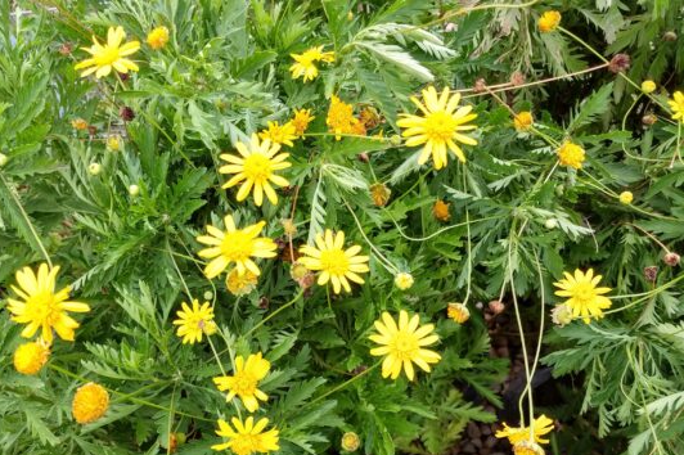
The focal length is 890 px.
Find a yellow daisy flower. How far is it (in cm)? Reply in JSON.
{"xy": [439, 126], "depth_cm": 53.4}
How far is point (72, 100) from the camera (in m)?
0.60
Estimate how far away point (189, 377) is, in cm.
55.8
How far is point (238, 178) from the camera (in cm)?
51.2
